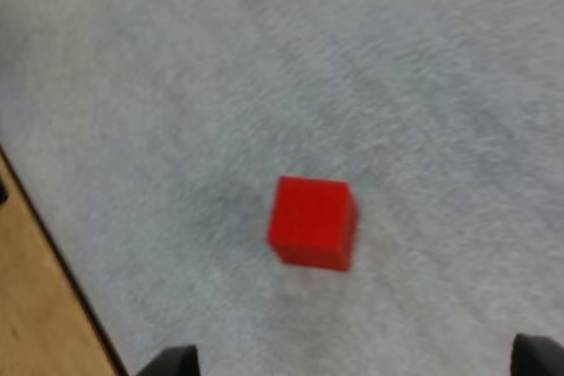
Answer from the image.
Is the breadth of the red cube smaller than 1 inch? Answer: no
Where along the depth axis is the red cube, counting from the camera in inches? Roughly is fine. Number only. Answer: 14
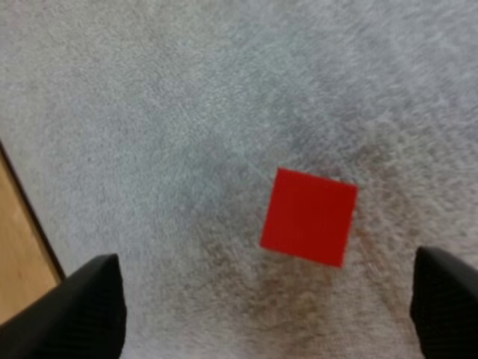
Where along the depth axis is the red cube, counting from the camera in inches? Roughly is fine. Number only. Answer: 8
